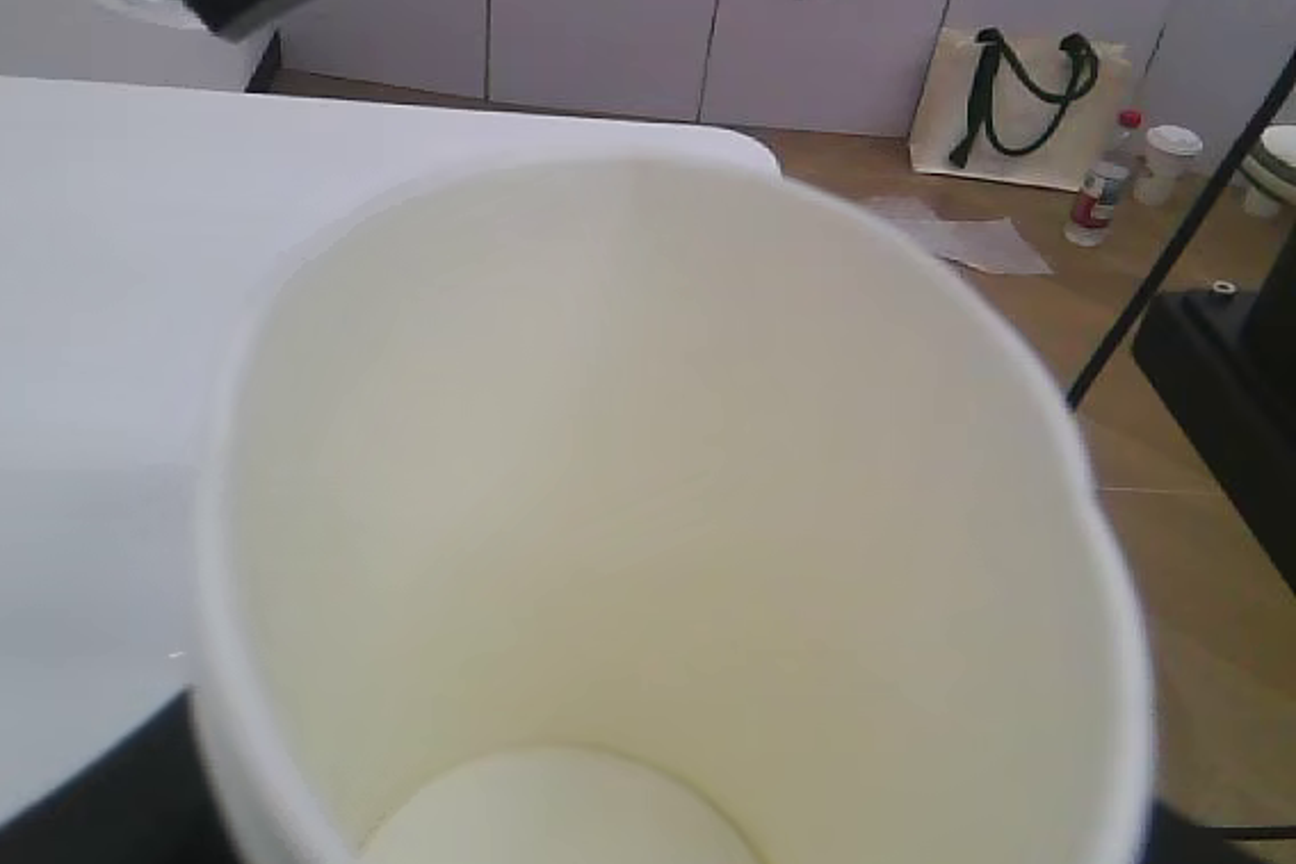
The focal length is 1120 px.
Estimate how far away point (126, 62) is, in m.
1.326
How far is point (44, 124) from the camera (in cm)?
44.3
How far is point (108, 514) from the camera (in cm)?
28.2
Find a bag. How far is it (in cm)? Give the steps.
Position in the image: (1018, 110)
Opposite edges: (921, 93), (1114, 117)
Apparent size = √((1114 − 921)² + (117 − 93)²) = 194 px
Physical size ≈ 36.3 cm
Distance from the camera = focal length × physical size ÷ apparent size = 1120 × 36.3 ÷ 194 = 209.6 cm
